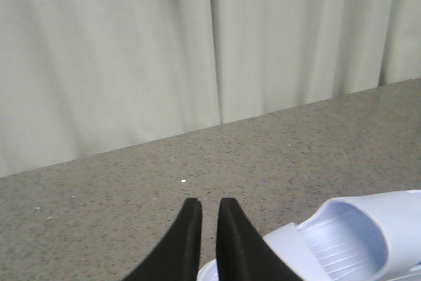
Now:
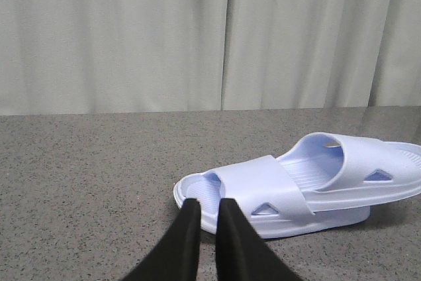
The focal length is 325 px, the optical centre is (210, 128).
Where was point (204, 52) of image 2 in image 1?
[193, 67]
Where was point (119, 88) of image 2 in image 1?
[103, 124]
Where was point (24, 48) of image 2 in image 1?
out of view
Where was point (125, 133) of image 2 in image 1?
[119, 185]
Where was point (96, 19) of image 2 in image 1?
[60, 56]
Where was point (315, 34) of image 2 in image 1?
[318, 22]
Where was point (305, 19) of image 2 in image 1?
[305, 7]
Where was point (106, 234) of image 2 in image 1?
out of view
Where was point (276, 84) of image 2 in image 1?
[278, 83]
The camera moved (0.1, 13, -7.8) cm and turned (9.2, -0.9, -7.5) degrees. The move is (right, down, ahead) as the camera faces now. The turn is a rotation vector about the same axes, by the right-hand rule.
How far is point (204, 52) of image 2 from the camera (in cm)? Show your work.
In image 1: (193, 67)
Lens distortion: small
Corrected for the turn = (193, 67) rotated by (-9.2, 0.9, 7.5) degrees = (203, 118)
Shift in y = 118 − 52 = 66 px
Pixels from centre = 118 − 128 = -10 px
Depth = (focal length × move down − pixels from centre × move ahead) ÷ shift = (325 × 13 − (-10) × (-7.8)) ÷ 66 = (4225 − 78) ÷ 66 = 4147 ÷ 66 = 62.8 cm
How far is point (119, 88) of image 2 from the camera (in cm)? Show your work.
In image 1: (103, 124)
Lens distortion: small
Corrected for the turn = (103, 124) rotated by (-9.2, 0.9, 7.5) degrees = (106, 163)
Shift in y = 163 − 88 = 75 px
Pixels from centre = 163 − 128 = 35 px
Depth = (focal length × move down − pixels from centre × move ahead) ÷ shift = (325 × 13 − 35 × (-7.8)) ÷ 75 = (4225 − (-273)) ÷ 75 = 4498 ÷ 75 = 60.0 cm
